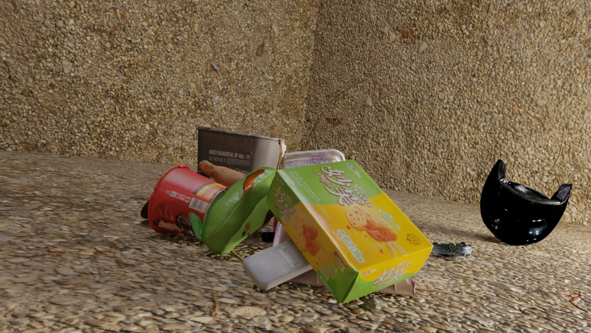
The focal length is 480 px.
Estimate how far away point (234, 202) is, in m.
0.813
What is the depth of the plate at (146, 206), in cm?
102.5
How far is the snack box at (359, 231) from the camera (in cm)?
71.0
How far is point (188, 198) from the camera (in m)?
0.846
